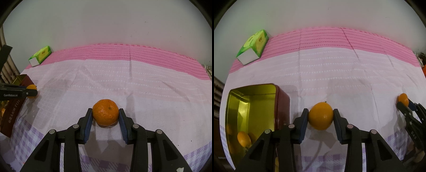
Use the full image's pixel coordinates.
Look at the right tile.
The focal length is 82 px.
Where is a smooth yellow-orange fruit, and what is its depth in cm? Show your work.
Position in the image: (320, 116)
Opposite edges: (311, 125), (331, 106)
Size in pixels = √((331 − 311)² + (125 − 106)²) = 28 px
Real size ≈ 3.7 cm
Distance from the camera = focal length × real size / size in pixels = 82 × 3.7 / 28 = 10.8 cm
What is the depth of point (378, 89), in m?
0.15
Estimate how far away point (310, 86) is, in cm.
15.9
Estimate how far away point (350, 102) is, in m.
0.14
